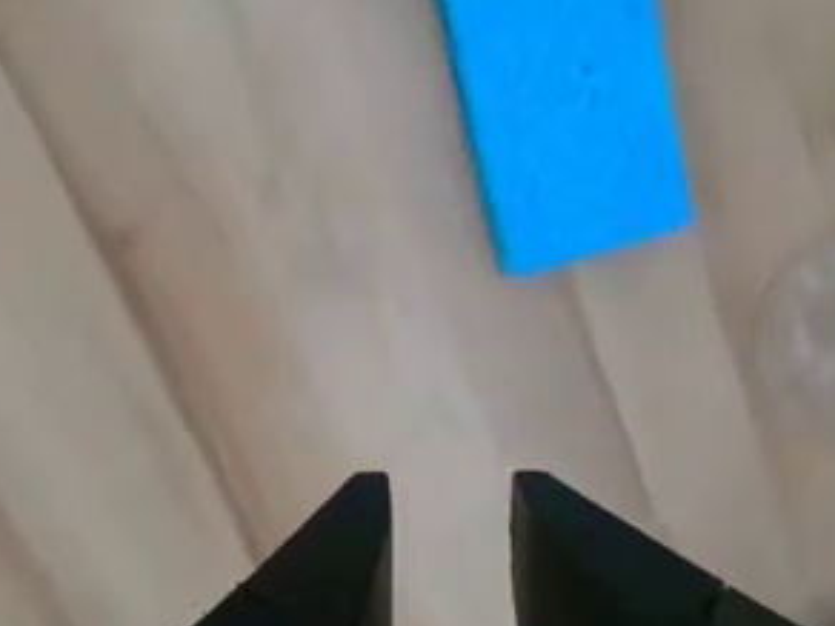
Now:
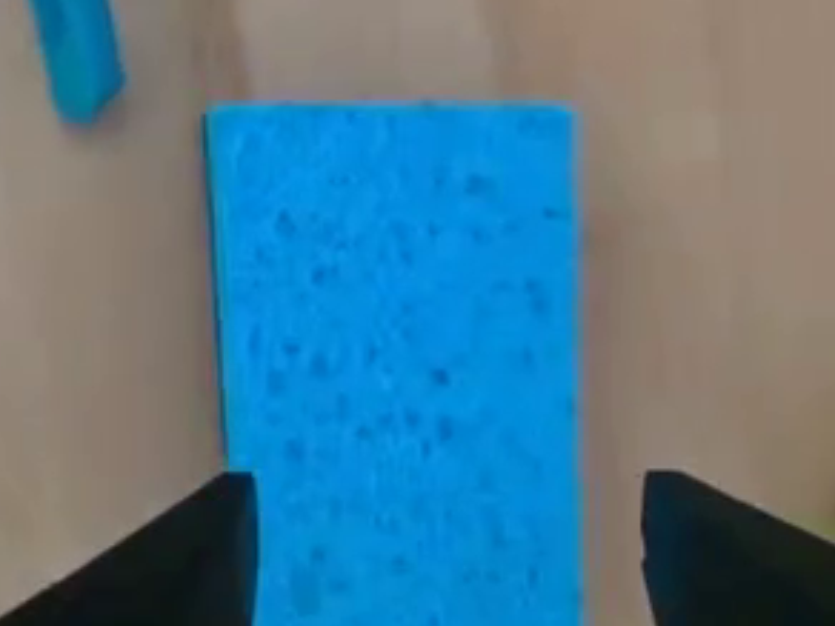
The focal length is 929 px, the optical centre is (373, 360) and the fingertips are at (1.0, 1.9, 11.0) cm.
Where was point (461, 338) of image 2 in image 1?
[594, 42]
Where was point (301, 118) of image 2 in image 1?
out of view
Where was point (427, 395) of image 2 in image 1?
[580, 79]
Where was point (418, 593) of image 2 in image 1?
[591, 196]
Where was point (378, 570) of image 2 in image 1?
[566, 185]
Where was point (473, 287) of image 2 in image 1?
[596, 10]
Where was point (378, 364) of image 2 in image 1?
[550, 66]
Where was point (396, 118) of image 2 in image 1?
out of view
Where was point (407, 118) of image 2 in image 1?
out of view
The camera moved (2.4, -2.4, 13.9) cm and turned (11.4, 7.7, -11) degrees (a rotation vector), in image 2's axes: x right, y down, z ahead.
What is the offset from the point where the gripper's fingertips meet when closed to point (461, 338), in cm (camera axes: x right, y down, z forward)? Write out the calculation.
In image 1: (594, 42)
Lens distortion: too large to triangulate
Depth ≈ 16.1 cm
Right of the camera = (x − centre x) × depth ÷ focal length = (461 − 373) × 16.1 ÷ 929 = 1.5 cm
Down from the camera = (y − centre y) × depth ÷ focal length = (338 − 360) × 16.1 ÷ 929 = -0.4 cm
From the fingertips = (right, down, depth) − fingertips = (1.5, -0.4, 16.1) − (1.0, 1.9, 11.0) = (0.5, -2.3, 5.1) cm
Between the fingers? no
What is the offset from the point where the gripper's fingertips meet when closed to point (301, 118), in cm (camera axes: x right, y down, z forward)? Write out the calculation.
In image 1: out of view, so can't triangulate
Depth ≈ 15.1 cm
Right of the camera = (x − centre x) × depth ÷ focal length = (301 − 373) × 15.1 ÷ 929 = -1.2 cm
Down from the camera = (y − centre y) × depth ÷ focal length = (118 − 360) × 15.1 ÷ 929 = -3.9 cm
From the fingertips = (right, down, depth) − fingertips = (-1.2, -3.9, 15.1) − (1.0, 1.9, 11.0) = (-2.2, -5.8, 4.1) cm
Between the fingers? no
